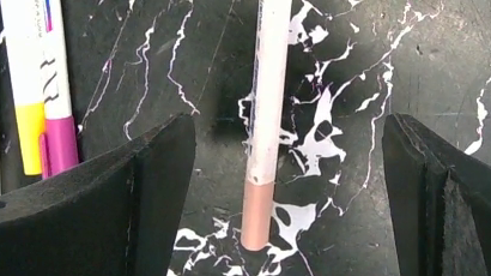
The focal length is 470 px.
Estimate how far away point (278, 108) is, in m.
0.196
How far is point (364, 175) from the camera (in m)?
0.207
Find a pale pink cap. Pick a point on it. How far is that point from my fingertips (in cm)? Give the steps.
Where the fingertips would meet: at (287, 122), depth ≈ 14.9 cm
Pale pink cap: at (255, 215), depth ≈ 20.0 cm
Ahead = object depth − fingertip depth = 20.0 − 14.9 = 5.1 cm
Right of the fingertips ≈ -1.6 cm
Down from the fingertips ≈ 4.5 cm
Straight-line distance = √(ahead² + right² + down²) = √(5.1² + (-1.6)² + 4.5²) = 7.0 cm
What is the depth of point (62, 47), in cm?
19.5
